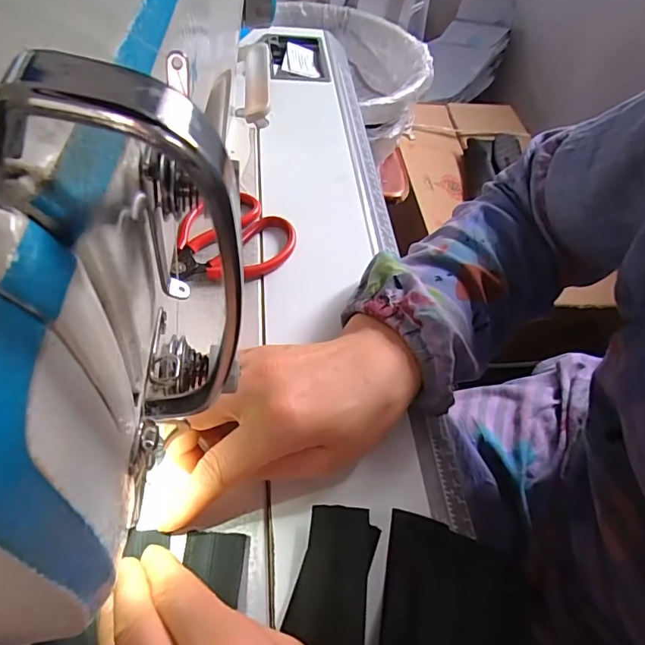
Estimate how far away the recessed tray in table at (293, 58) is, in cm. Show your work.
Edge pixels: (265, 40), (328, 79)
True size ≈ 9.2 cm
Apparent size = √((328 − 265)² + (79 − 40)²) = 74 px
Focal length ≈ 470 px
Depth = focal length × true size ÷ apparent size = 470 × 9.2 ÷ 74 = 58.4 cm
